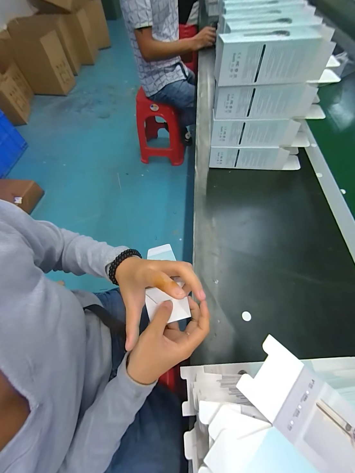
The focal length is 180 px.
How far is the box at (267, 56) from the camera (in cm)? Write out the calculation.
Edge pixels: (215, 59), (332, 53)
Real size ≈ 20.9 cm
Size in pixels = √((332 − 215)² + (59 − 53)²) = 117 px
Distance from the camera = focal length × real size ÷ size in pixels = 180 × 20.9 ÷ 117 = 32.2 cm
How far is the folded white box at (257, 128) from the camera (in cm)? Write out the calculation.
Edge pixels: (211, 128), (299, 129)
Real size ≈ 20.8 cm
Size in pixels = √((299 − 211)² + (129 − 128)²) = 88 px
Distance from the camera = focal length × real size ÷ size in pixels = 180 × 20.8 ÷ 88 = 42.5 cm
